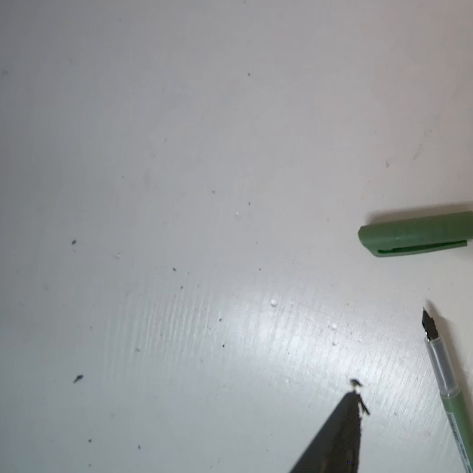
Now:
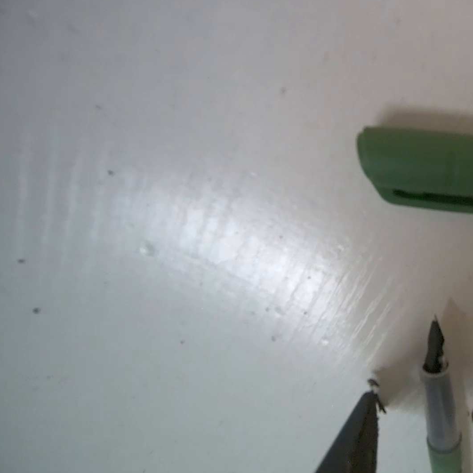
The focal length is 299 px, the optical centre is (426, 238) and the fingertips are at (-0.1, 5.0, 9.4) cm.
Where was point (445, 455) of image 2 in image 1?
[451, 397]
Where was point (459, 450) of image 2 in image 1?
[461, 394]
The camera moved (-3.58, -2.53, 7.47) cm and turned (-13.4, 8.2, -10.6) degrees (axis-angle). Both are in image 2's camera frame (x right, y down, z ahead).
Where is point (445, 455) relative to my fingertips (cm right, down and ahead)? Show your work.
Match in image 1: (451, 397)
Lens distortion: small
Without the rotation = (451, 397) rotated by (13.4, -8.2, 10.6) degrees = (387, 315)
Shift in y = 315 - 455 = -140 px
Pixels from centre = 315 - 238 = 77 px
Depth = (focal length * move down - pixels from centre * move ahead) / shift = (299 * (-2.53) - 77 * 7.47) / (-140) = (-756.47 - 575.19) / (-140) = -1331.66 / (-140) = 9.5 cm
Right of the camera ≈ 0.6 cm
Down from the camera ≈ 6.5 cm
Offset = (right, down, depth) - fingertips = (0.6, 6.5, 9.5) - (-0.1, 5.0, 9.4) = (0.7, 1.5, 0.1) cm
If I closed now, would that point be between the fingertips? maybe
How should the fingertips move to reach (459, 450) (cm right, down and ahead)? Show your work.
Match in image 1: (461, 394)
Lens distortion: small
Without the rotation = (461, 394) rotated by (13.4, -8.2, 10.6) degrees = (396, 313)
Shift in y = 313 - 450 = -137 px
Pixels from centre = 313 - 238 = 75 px
Depth = (focal length * move down - pixels from centre * move ahead) / shift = (299 * (-2.53) - 75 * 7.47) / (-137) = (-756.47 - 560.25) / (-137) = -1316.72 / (-137) = 9.6 cm
Right of the camera ≈ 1.0 cm
Down from the camera ≈ 6.4 cm
Offset = (right, down, depth) - fingertips = (1.0, 6.4, 9.6) - (-0.1, 5.0, 9.4) = (1.1, 1.4, 0.2) cm
If I closed now, would that point be between the fingertips? maybe
